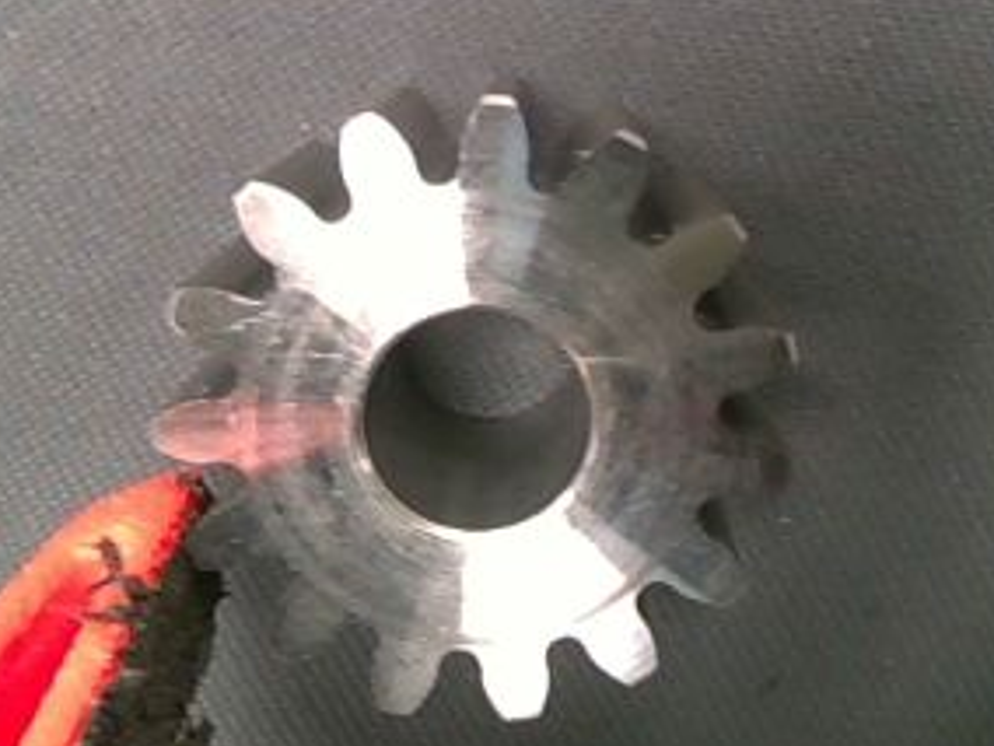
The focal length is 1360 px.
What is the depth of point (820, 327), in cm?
11.2
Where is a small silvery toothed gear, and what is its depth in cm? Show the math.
Position in the image: (495, 530)
Edge pixels: (394, 708), (528, 135)
Apparent span = √((528 − 394)² + (708 − 135)²) = 588 px
Real span ≈ 4.3 cm
Depth = focal length × real span ÷ apparent span = 1360 × 4.3 ÷ 588 = 9.9 cm
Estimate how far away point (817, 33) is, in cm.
10.9
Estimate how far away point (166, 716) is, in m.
0.083
